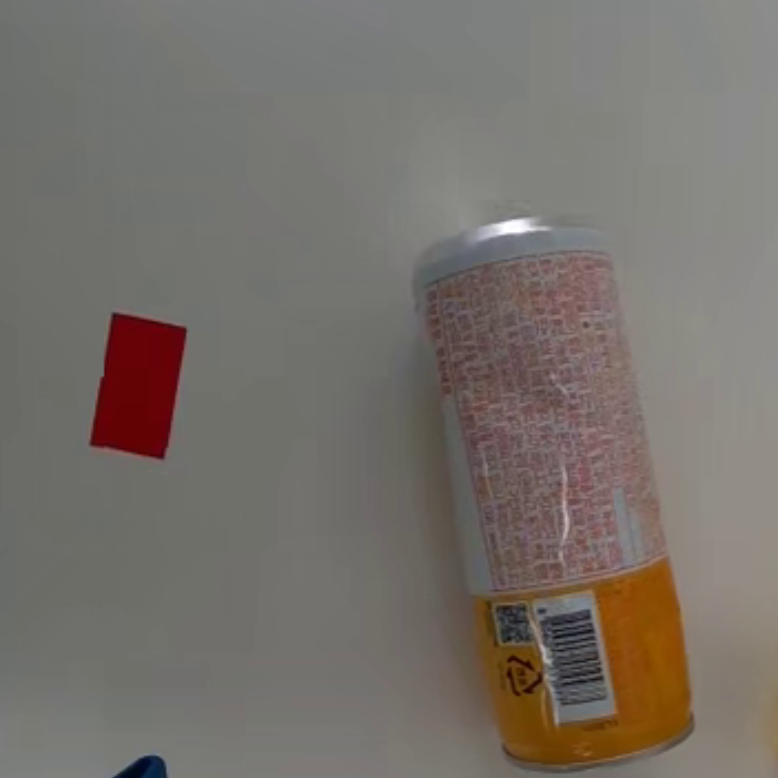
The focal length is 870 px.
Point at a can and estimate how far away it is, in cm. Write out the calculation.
Location: (550, 471)
Opposite edges: (501, 221), (605, 763)
Span in pixels = sqrt((605 - 501)^2 + (763 - 221)^2) = 552 px
Actual span: about 13.1 cm
Distance = focal length * actual span / span in pixels = 870 * 13.1 / 552 = 20.6 cm
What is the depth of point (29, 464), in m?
0.222
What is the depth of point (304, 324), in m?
0.240
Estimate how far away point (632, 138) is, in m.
0.265
